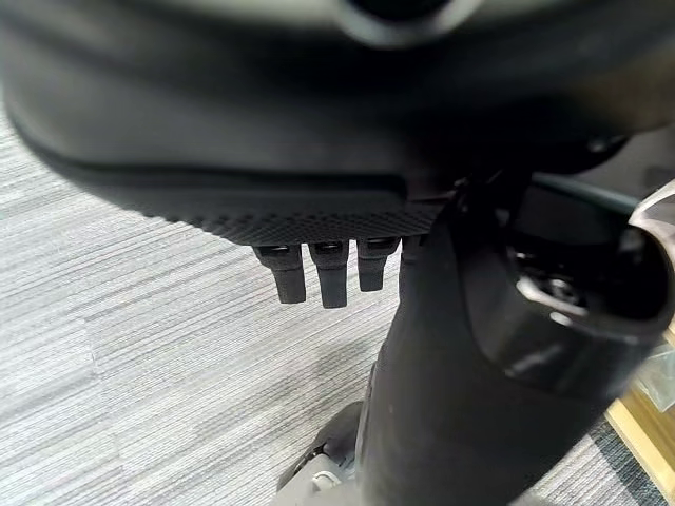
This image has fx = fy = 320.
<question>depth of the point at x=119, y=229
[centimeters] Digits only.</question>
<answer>58.7</answer>
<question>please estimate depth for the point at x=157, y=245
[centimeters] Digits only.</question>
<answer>58.5</answer>
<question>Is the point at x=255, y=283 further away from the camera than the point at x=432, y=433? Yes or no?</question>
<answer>yes</answer>
